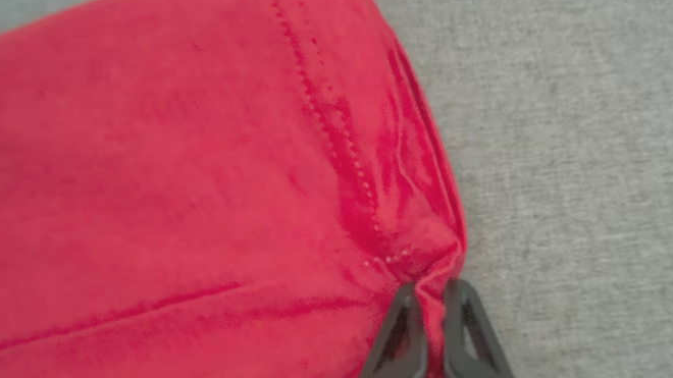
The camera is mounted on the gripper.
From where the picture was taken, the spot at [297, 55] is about 12.5 cm away.
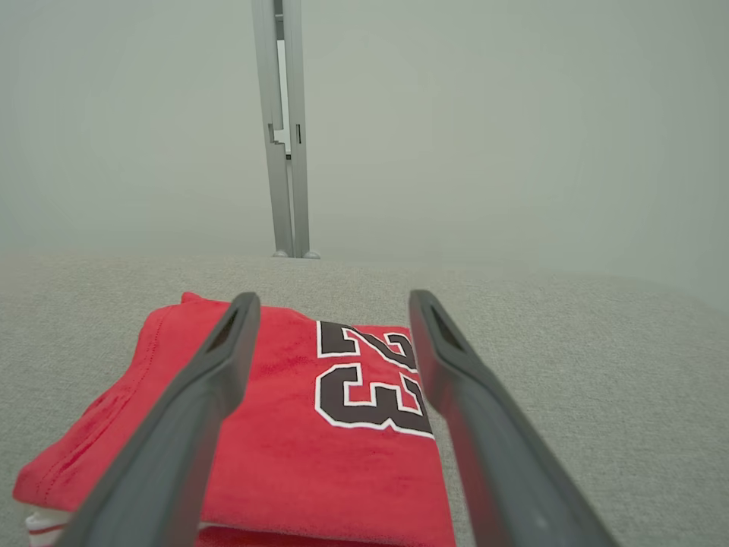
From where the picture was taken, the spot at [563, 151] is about 69.8 cm away.
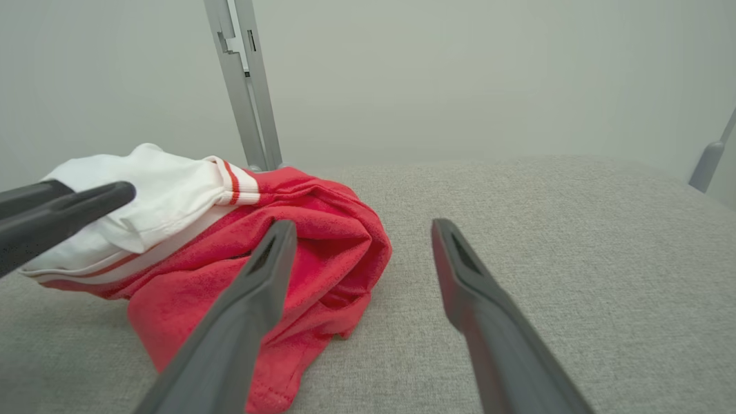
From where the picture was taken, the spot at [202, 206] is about 18.9 cm away.
